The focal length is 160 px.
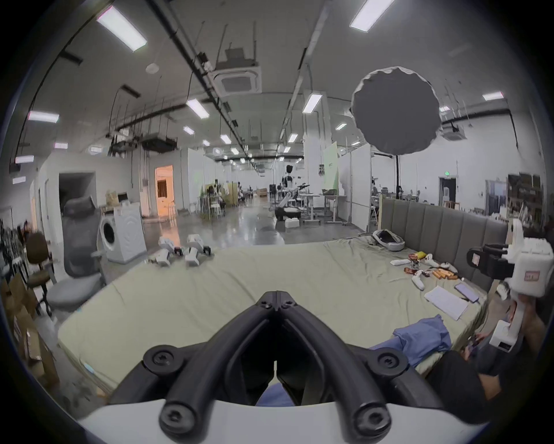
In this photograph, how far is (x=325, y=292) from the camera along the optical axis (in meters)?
0.633

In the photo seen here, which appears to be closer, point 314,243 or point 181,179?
point 314,243

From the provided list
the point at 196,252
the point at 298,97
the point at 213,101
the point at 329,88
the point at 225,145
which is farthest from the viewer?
the point at 225,145

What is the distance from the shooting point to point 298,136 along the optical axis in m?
6.802

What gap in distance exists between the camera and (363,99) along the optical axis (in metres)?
0.950

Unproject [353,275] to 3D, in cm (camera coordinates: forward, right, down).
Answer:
(74.7, 39.0, 26.6)

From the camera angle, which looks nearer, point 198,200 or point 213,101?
point 213,101

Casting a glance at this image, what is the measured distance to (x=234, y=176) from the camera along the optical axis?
278.63 inches

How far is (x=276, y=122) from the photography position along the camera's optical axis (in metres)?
6.981

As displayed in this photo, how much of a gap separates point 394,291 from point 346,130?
783.1 centimetres

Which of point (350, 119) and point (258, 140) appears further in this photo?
point (258, 140)

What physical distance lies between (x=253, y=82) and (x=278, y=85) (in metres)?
3.207

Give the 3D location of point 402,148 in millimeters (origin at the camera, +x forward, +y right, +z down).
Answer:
(1090, 1133, -669)

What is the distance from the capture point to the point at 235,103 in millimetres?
5792

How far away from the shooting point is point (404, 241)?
1001 millimetres

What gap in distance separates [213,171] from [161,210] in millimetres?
2958

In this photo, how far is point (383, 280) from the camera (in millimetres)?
658

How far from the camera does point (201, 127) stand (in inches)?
239.83

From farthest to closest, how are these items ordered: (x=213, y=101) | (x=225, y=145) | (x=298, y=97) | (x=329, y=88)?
(x=225, y=145) > (x=298, y=97) > (x=329, y=88) > (x=213, y=101)

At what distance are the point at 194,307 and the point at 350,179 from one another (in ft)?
12.879

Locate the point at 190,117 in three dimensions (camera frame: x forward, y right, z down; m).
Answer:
(5.513, -3.755, -4.550)

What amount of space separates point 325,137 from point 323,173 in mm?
1529

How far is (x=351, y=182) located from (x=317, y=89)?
446.6 centimetres
